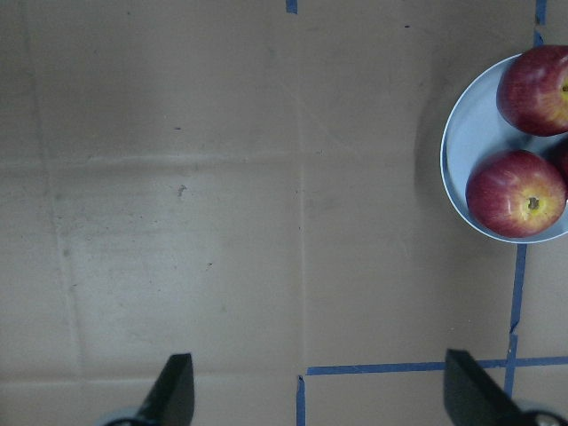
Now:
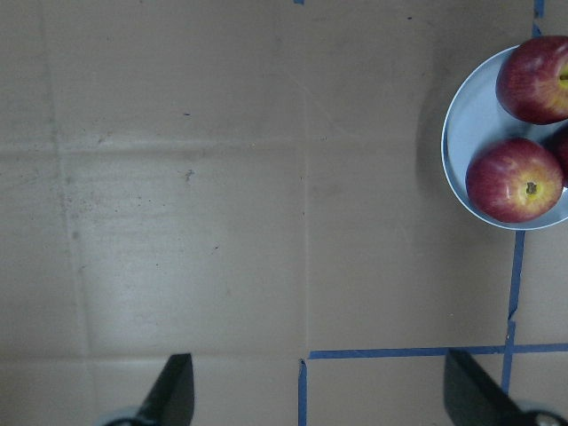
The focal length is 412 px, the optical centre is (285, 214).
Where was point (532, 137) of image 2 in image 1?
[534, 148]
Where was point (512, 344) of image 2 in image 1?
[514, 358]
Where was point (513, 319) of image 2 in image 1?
[515, 333]
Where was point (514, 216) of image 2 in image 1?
[516, 231]
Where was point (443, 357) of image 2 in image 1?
[443, 371]
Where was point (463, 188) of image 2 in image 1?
[463, 202]
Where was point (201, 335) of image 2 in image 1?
[196, 353]
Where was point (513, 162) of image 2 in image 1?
[514, 177]
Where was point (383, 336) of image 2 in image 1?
[383, 351]
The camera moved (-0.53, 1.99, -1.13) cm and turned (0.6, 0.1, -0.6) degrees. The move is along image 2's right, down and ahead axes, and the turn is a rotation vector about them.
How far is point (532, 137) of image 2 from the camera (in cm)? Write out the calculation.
In image 1: (534, 148)
Lens distortion: small
Without the rotation = (534, 148) rotated by (-0.6, -0.1, 0.6) degrees = (533, 155)
Parallax in y = 155 - 137 = 18 px
Pixels from centre = 155 - 214 = -59 px
Depth = (focal length * move down - pixels from centre * move ahead) / parallax = (412 * 1.99 - (-59) * (-1.13)) / 18 = (819.88 - 66.67) / 18 = 753.21 / 18 = 41.8 cm
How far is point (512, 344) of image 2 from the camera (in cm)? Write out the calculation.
In image 1: (514, 358)
Lens distortion: small
Without the rotation = (514, 358) rotated by (-0.6, -0.1, 0.6) degrees = (512, 365)
Parallax in y = 365 - 344 = 21 px
Pixels from centre = 365 - 214 = 151 px
Depth = (focal length * move down - pixels from centre * move ahead) / parallax = (412 * 1.99 - 151 * (-1.13)) / 21 = (819.88 - (-170.63)) / 21 = 990.51 / 21 = 47.2 cm
